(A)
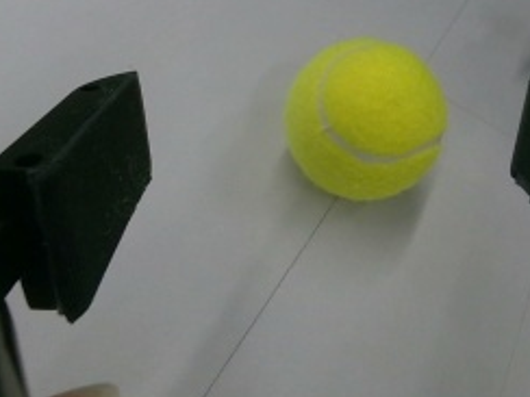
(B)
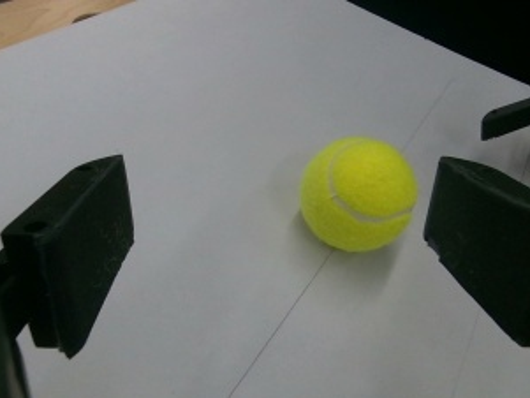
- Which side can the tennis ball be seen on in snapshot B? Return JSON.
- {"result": "right"}
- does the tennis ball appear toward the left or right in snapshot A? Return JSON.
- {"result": "right"}
